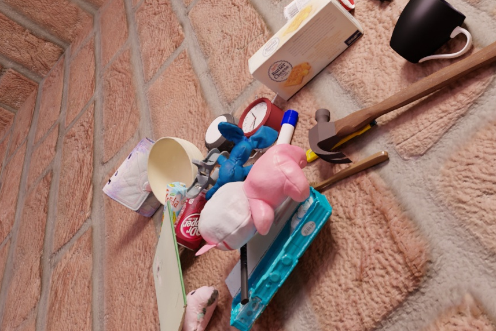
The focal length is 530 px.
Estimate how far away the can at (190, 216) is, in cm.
103.7
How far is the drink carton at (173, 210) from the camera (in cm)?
107.2
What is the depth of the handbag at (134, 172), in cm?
121.1
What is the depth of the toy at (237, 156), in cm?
96.6
